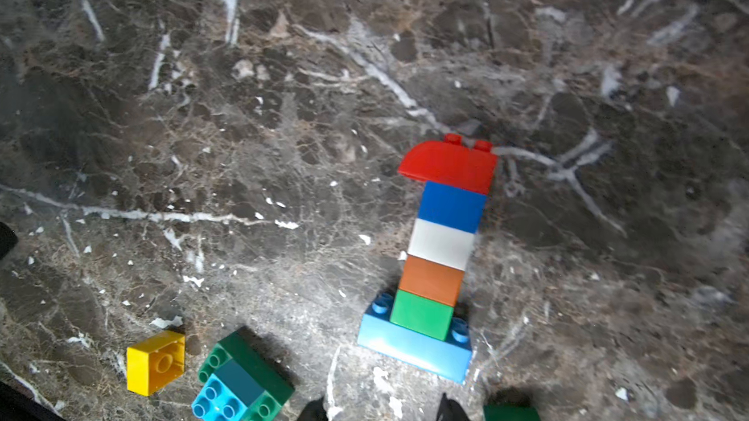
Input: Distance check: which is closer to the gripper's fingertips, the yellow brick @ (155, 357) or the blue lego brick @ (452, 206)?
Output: the blue lego brick
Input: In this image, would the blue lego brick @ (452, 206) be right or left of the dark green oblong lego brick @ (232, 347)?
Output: right
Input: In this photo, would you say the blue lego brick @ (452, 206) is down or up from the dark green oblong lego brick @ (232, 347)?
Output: up
